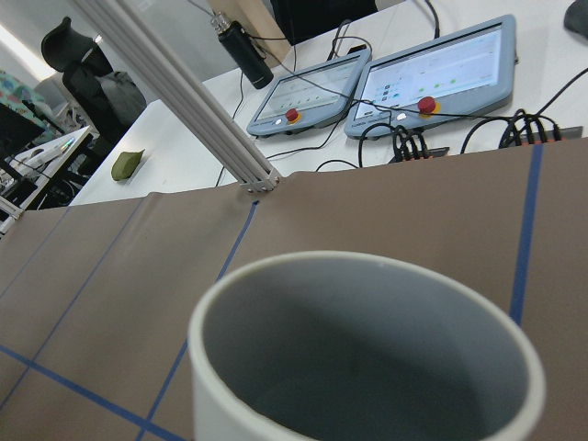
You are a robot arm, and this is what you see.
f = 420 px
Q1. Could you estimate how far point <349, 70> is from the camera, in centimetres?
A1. 96.0 centimetres

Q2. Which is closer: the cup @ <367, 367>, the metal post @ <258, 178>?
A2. the cup

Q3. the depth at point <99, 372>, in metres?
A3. 0.649 metres

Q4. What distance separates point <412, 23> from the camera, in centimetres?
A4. 99.4 centimetres

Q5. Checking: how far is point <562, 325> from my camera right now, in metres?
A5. 0.337 metres

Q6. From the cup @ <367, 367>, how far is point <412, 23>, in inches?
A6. 40.1 inches

